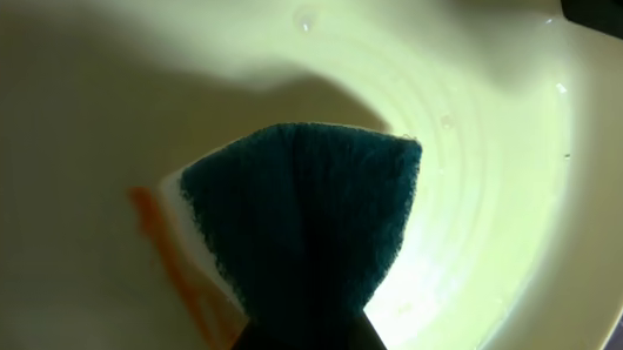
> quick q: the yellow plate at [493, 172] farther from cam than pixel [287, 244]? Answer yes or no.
yes
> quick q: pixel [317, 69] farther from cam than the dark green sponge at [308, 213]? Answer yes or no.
yes
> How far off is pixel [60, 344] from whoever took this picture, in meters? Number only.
0.088
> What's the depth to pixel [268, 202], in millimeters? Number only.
76
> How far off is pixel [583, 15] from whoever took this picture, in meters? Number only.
0.089
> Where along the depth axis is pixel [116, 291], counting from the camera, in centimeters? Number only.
8.9
